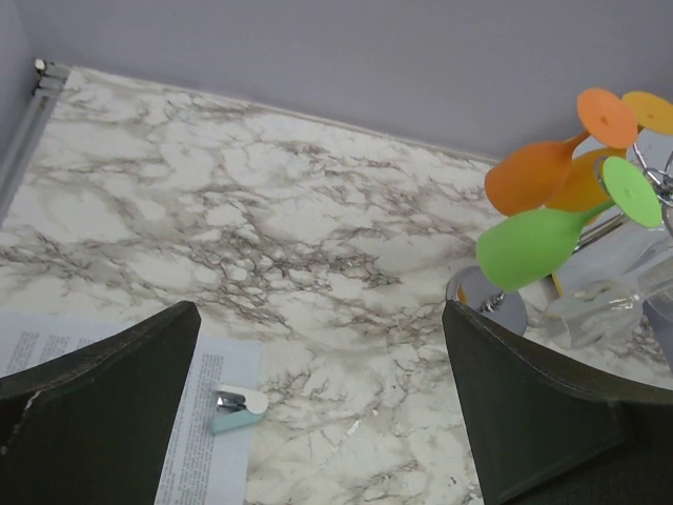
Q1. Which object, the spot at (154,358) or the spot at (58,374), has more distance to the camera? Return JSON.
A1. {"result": "spot at (154,358)"}

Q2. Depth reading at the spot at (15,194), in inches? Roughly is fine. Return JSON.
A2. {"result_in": 21}

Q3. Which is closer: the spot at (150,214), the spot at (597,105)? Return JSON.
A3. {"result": "spot at (597,105)"}

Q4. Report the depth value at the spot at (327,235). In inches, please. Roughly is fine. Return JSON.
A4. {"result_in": 26}

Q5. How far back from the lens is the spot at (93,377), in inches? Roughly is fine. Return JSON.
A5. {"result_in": 3}

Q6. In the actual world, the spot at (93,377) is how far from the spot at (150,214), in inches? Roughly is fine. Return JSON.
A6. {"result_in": 22}

